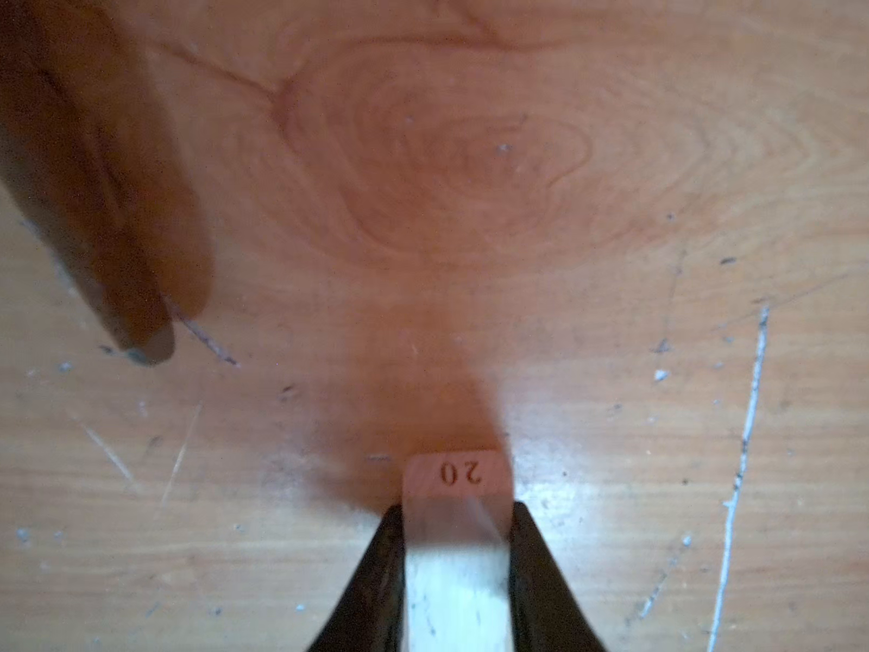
(1) Robot: what's my move to the pale wood bar at (455, 474) in my own frame, on all axes? Tell me briefly.
Solution: 0.0 centimetres left, 1.8 centimetres up and 0.2 centimetres back to get there.
